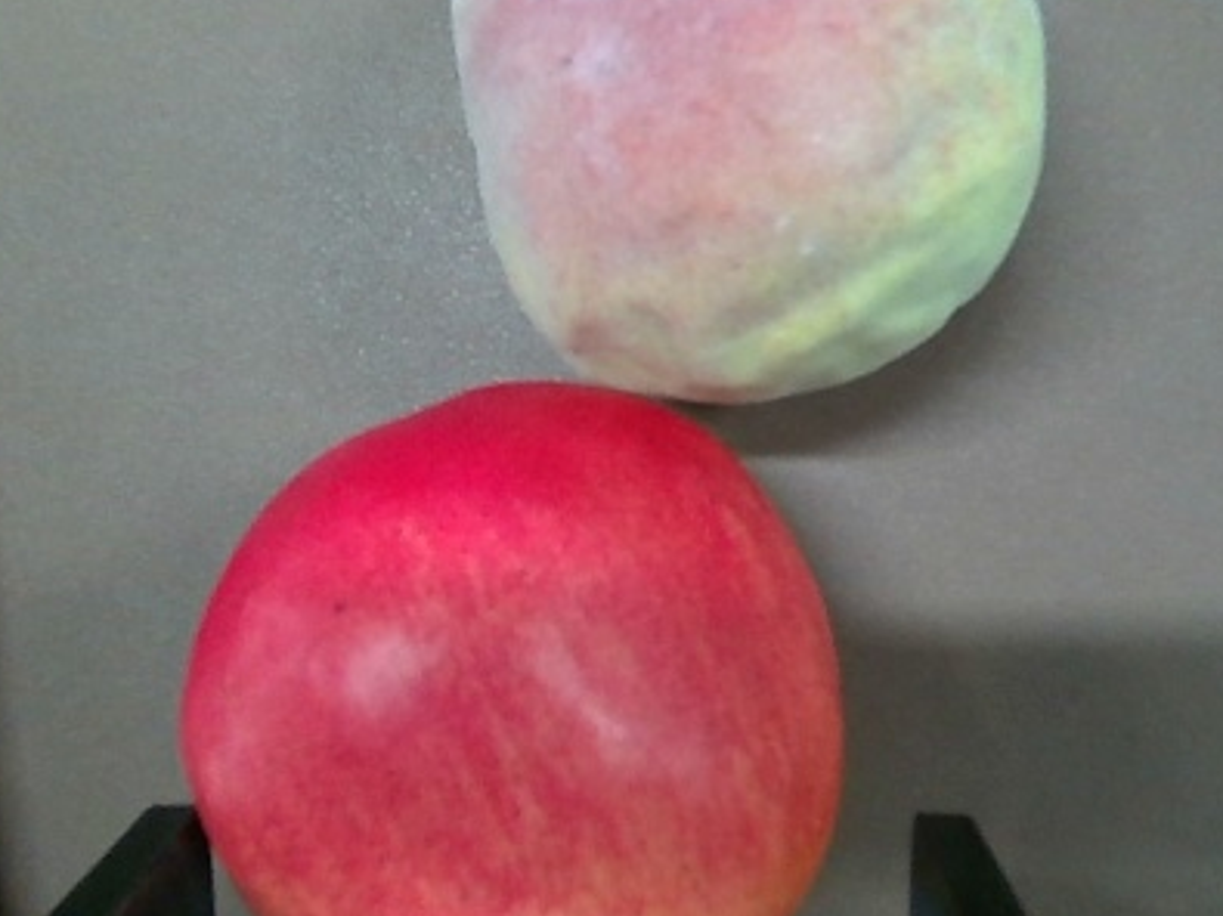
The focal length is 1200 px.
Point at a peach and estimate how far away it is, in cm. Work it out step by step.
Location: (753, 51)
Endpoints: (470, 121), (1038, 11)
Size in pixels = √((1038 - 470)² + (121 - 11)²) = 579 px
Real size ≈ 6.6 cm
Distance from the camera = focal length · real size / size in pixels = 1200 · 6.6 / 579 = 13.7 cm
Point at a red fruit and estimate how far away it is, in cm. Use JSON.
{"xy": [512, 707], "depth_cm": 11.9}
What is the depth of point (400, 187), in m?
0.198
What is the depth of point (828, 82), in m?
0.124
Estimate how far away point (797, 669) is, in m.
0.133
